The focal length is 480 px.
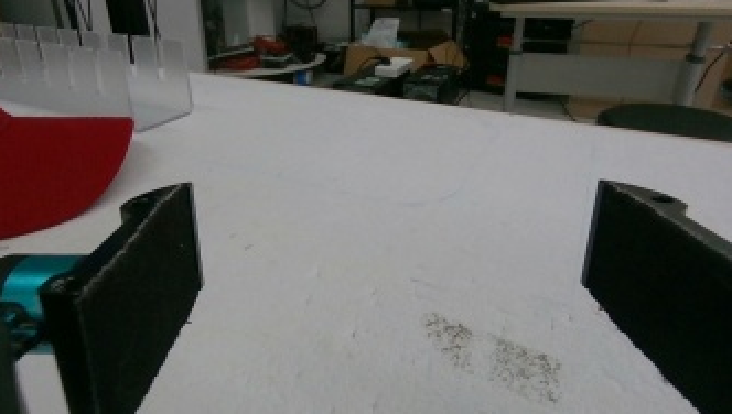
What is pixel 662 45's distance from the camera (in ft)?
6.954

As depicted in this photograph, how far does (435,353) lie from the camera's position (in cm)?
17.9

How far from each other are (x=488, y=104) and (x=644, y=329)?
2704 mm

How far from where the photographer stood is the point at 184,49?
0.410m

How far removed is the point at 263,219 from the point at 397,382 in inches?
5.07

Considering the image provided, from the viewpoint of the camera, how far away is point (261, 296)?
0.206m

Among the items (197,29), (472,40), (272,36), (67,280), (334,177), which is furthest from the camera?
(272,36)

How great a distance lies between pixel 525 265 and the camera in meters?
0.229

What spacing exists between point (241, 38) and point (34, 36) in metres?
2.825

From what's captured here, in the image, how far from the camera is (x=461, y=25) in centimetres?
305.0

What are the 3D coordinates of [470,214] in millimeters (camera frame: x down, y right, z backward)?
(4, 58, -270)

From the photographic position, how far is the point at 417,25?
3233 mm

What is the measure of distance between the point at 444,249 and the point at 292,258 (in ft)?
0.244

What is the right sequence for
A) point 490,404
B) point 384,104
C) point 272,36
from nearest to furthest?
point 490,404 → point 384,104 → point 272,36

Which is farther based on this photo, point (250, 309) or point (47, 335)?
point (250, 309)

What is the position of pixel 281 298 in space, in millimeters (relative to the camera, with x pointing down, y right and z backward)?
(39, -36, -205)

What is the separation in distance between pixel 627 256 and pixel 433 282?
0.130 m

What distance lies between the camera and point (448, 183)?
304 mm

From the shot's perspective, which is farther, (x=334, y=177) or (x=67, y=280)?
(x=334, y=177)

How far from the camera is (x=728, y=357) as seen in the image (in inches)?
2.68

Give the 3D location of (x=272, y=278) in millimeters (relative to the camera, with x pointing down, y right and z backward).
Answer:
(32, -43, -217)

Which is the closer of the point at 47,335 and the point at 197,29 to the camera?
the point at 47,335
